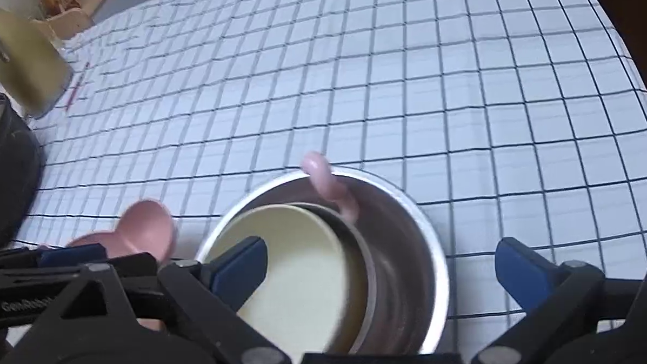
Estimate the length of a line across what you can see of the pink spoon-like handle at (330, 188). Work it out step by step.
Physical size ~ 6.0 cm
Edges: (305, 153), (354, 222)
Size in the image = sqrt((354 - 305)**2 + (222 - 153)**2) = 85 px
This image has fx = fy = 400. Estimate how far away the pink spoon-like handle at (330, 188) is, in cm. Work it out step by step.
Distance from the camera = focal length * physical size / size in the image = 400 * 6.0 / 85 = 28.2 cm
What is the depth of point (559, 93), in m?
0.353
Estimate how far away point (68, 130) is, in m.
0.527
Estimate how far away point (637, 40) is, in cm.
129.2
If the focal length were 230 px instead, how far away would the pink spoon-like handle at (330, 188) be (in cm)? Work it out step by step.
Distance from the camera = focal length * physical size / size in the image = 230 * 6.0 / 85 = 16.2 cm
